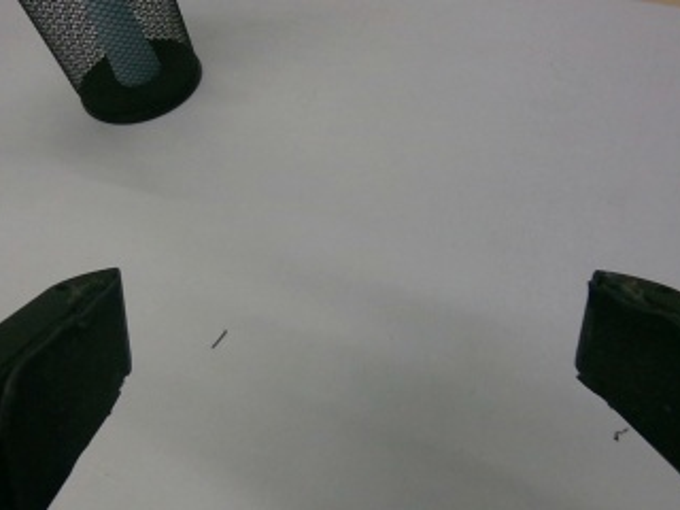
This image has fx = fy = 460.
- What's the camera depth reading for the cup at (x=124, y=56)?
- roughly 10.0 in
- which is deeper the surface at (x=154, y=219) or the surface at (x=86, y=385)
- the surface at (x=154, y=219)
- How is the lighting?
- The lighting is rather dim, with soft shadows on the white surface.
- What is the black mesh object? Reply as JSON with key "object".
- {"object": "mesh cup"}
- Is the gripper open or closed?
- The gripper is open.
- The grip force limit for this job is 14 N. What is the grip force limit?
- The grip force limit is 14 N.
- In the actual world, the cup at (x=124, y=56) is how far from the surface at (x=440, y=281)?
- roughly 8.4 in
